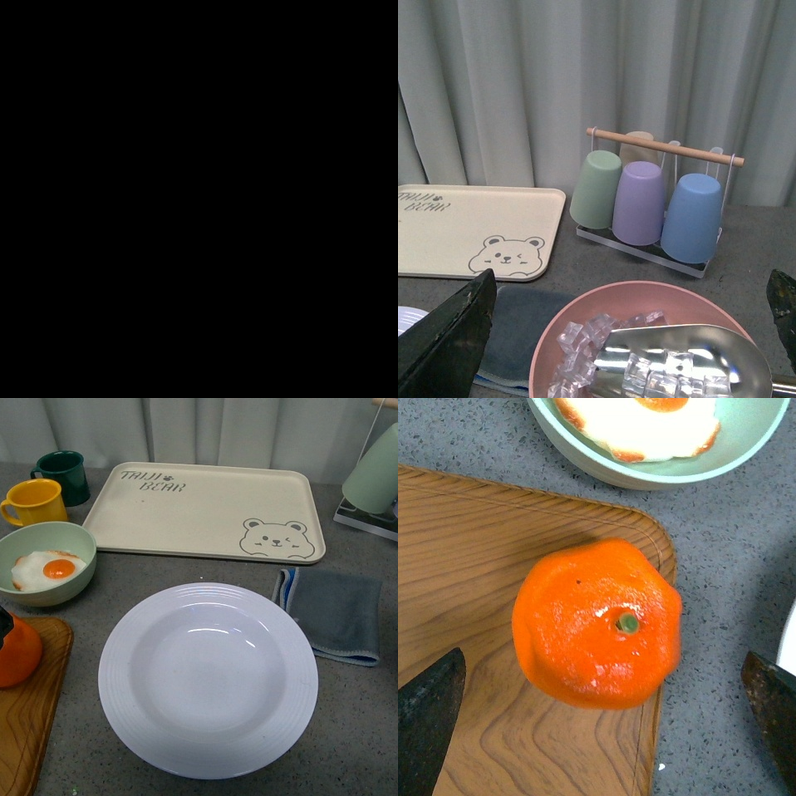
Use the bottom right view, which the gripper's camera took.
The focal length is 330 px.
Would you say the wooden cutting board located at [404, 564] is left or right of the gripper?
left

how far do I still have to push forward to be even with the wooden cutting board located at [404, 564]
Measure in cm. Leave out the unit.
7.5

